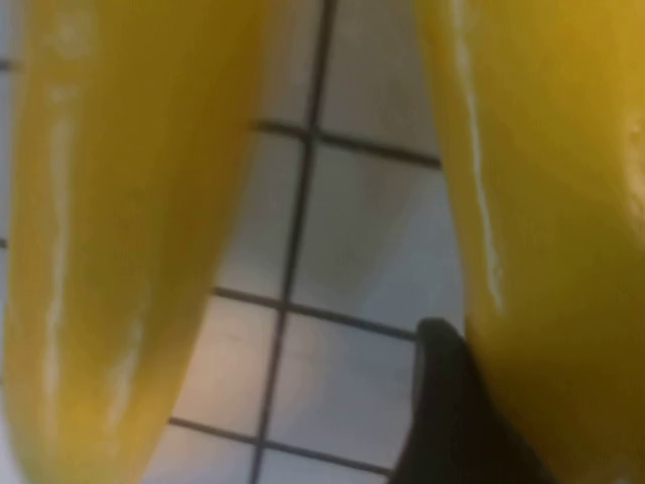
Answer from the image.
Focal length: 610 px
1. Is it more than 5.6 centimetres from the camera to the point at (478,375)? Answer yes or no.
yes
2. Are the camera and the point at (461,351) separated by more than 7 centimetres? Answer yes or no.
yes
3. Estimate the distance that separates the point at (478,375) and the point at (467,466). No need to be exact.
3 centimetres
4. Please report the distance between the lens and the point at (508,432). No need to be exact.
7 centimetres
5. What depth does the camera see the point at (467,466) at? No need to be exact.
6 centimetres
